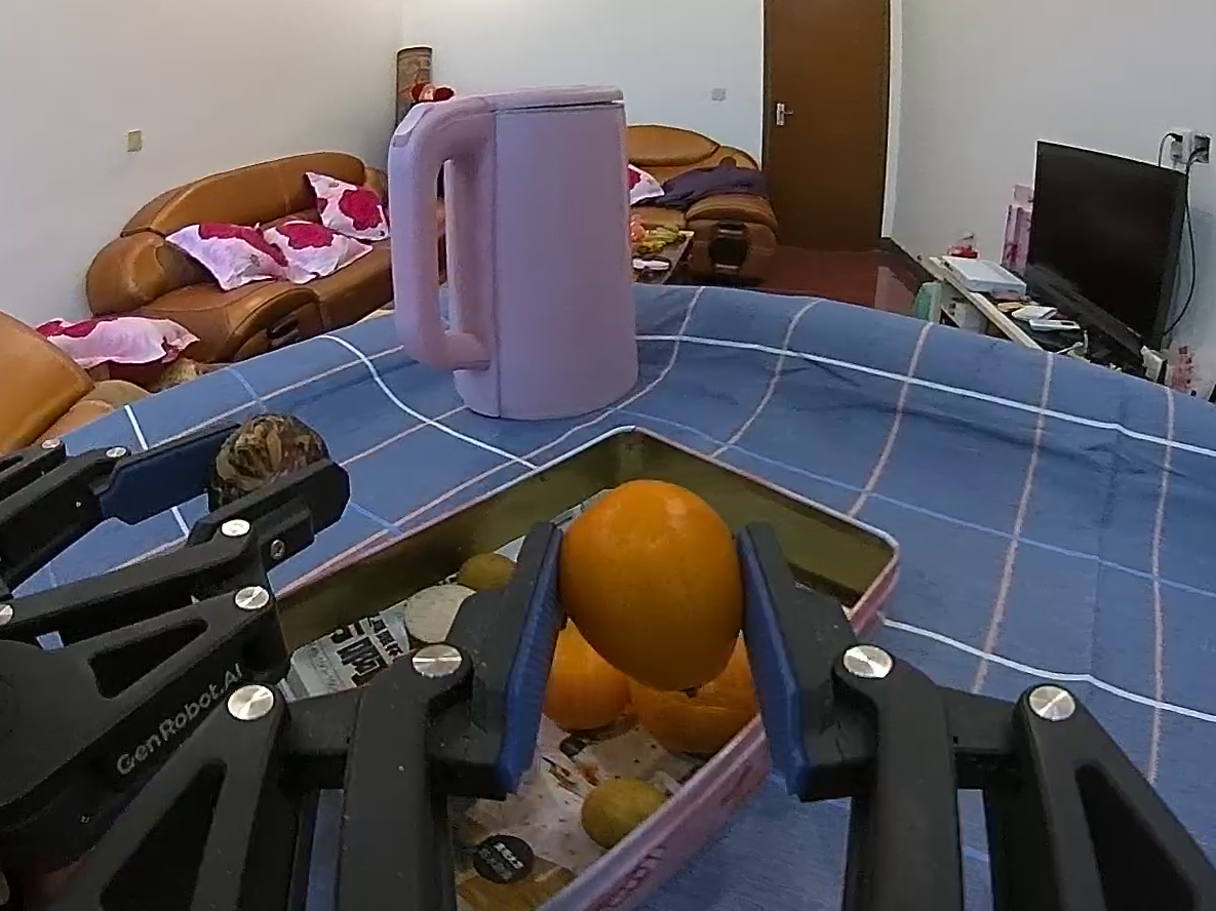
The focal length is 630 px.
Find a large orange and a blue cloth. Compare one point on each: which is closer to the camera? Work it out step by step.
Large orange: pixel (645, 566), depth ≈ 10.1 cm
Blue cloth: pixel (1016, 515), depth ≈ 29.5 cm
Depths: 10.1 < 29.5
Answer: large orange
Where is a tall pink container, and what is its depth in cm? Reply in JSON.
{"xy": [537, 340], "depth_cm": 40.0}
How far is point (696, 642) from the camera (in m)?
0.10
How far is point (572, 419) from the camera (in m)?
0.42
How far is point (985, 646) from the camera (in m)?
0.22
